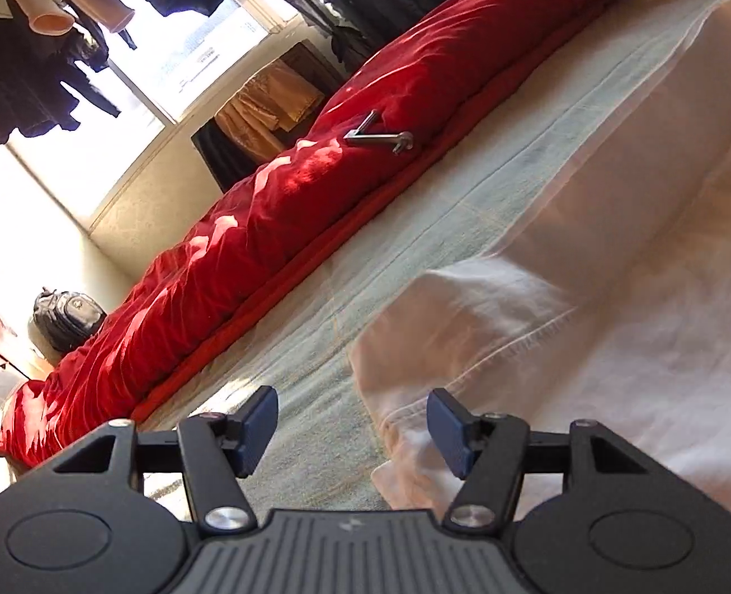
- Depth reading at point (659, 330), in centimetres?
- The depth is 14.2 cm.
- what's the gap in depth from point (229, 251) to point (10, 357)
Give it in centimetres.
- I'd say 40.3 cm.
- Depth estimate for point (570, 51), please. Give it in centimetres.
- Maybe 45.7 cm.
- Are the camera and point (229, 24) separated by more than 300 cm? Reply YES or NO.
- NO.
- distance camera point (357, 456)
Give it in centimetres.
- 23.7 cm, roughly.
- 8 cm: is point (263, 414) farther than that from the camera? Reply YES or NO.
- YES.
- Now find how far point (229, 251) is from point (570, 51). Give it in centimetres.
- Close to 56.4 cm.
